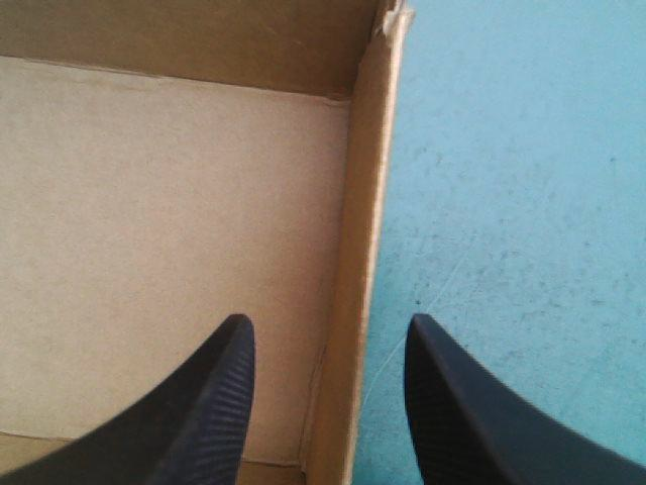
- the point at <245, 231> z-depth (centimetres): 23.9
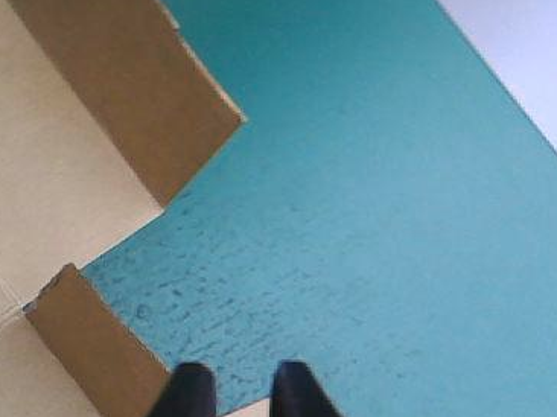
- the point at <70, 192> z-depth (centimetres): 44.6
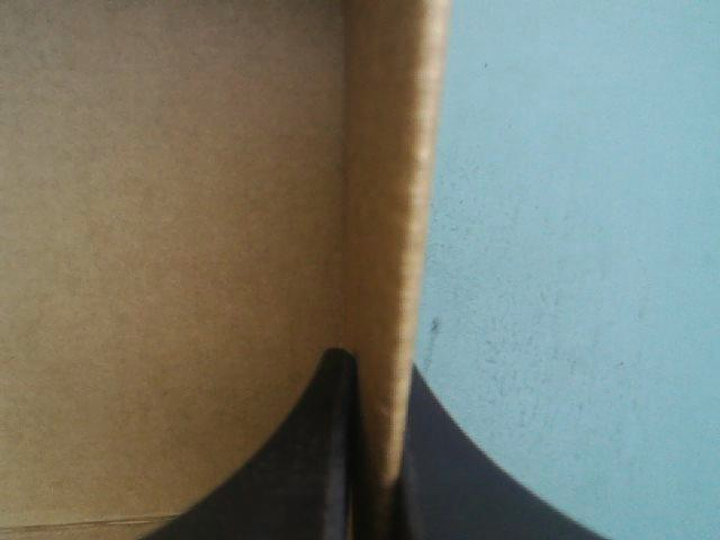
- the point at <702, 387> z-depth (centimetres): 39.0
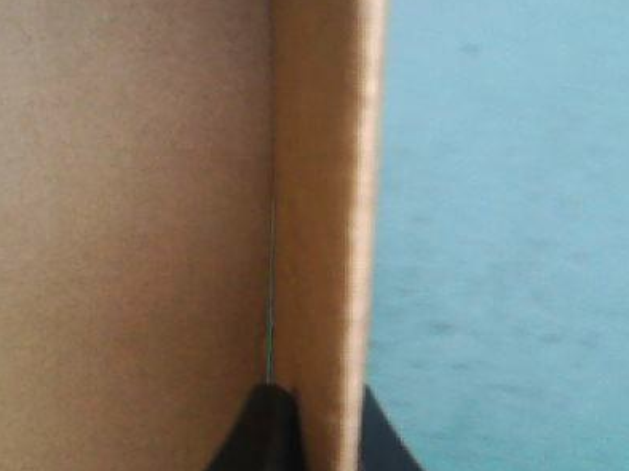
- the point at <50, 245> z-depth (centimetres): 16.6
